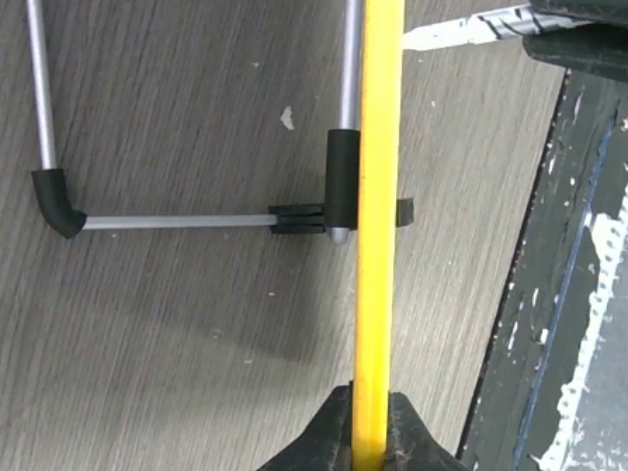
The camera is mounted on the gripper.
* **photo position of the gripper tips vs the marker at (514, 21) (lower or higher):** lower
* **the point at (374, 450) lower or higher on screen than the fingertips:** lower
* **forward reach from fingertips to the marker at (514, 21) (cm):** 13.6
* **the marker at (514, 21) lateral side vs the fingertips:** right
